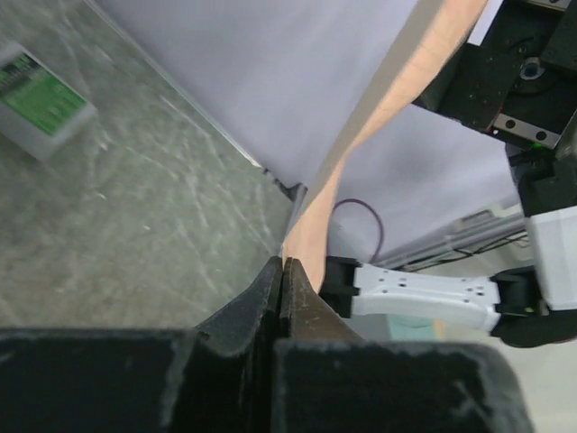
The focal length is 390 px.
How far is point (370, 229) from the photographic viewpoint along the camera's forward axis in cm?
88.5

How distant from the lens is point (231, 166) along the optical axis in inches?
27.44

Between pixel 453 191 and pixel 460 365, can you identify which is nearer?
pixel 460 365

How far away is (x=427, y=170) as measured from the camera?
74.1cm

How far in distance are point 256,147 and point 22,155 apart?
0.419m

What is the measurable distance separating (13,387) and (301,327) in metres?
0.056

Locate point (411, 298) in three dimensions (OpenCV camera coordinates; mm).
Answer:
(169, 112, 527)

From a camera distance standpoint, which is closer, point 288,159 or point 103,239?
point 103,239

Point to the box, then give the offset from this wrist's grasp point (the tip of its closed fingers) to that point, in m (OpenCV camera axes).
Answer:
(22, 98), offset (-0.285, -0.145, 0.277)

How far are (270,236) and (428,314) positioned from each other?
0.979 ft

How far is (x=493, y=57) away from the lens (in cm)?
24.6

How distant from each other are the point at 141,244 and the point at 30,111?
0.193m

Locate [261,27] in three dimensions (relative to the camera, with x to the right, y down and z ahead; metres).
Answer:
(-0.042, -0.303, 0.626)

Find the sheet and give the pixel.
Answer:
[372, 118]

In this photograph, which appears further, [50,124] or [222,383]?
[50,124]

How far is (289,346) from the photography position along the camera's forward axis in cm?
3.4

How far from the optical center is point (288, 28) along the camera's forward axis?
617 mm

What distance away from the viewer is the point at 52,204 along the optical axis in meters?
0.449

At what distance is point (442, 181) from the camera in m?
0.754
